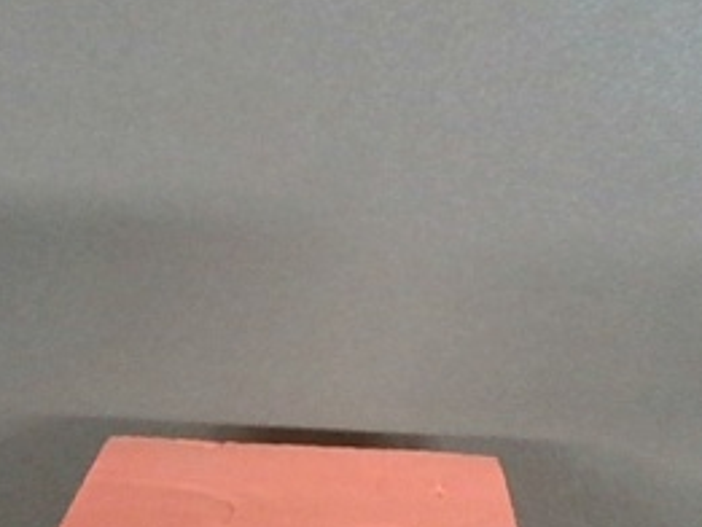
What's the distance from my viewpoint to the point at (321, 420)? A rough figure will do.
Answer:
18 cm
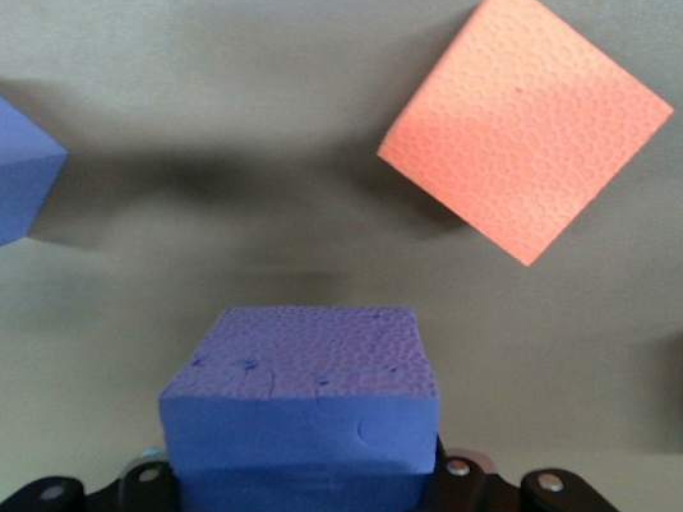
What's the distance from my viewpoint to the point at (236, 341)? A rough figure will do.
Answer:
14 cm
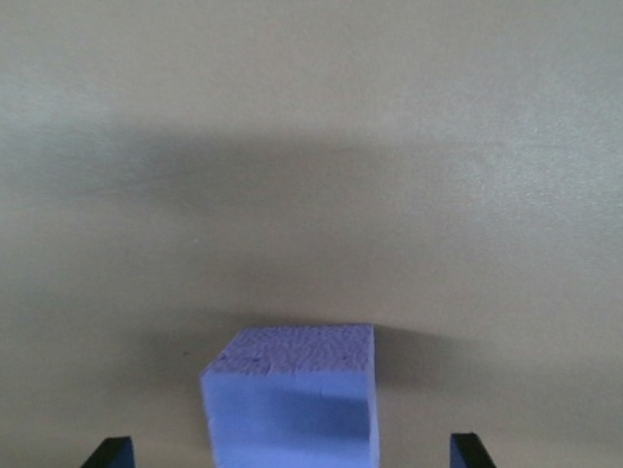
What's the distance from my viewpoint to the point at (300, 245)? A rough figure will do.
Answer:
24 cm
